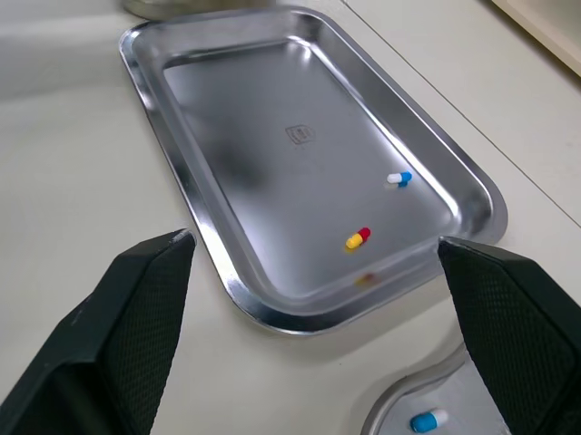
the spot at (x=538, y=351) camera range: 6.3 centimetres
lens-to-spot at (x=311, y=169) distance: 27.1 centimetres
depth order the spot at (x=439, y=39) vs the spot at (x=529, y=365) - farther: the spot at (x=439, y=39)
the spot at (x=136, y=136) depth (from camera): 26.6 centimetres
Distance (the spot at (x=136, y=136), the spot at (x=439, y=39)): 36.2 centimetres
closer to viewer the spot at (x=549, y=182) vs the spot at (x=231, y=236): the spot at (x=231, y=236)
